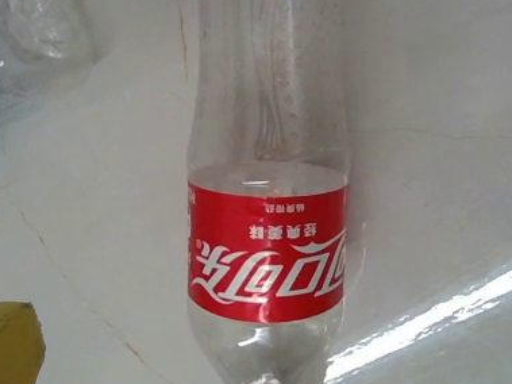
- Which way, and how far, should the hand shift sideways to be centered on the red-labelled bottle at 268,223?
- 1.1 cm to the left.
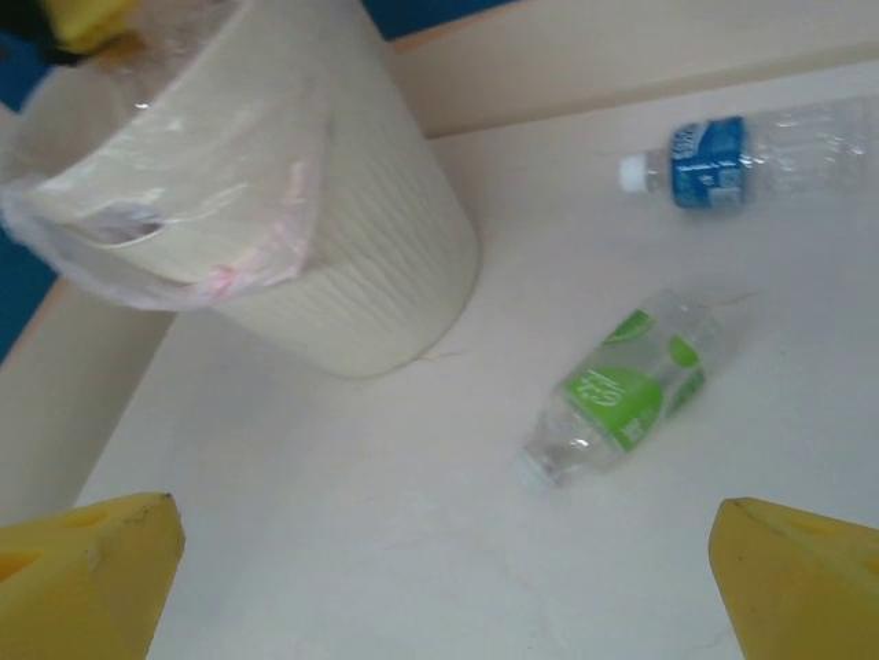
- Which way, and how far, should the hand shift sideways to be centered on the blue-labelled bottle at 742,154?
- 20.9 cm to the right.
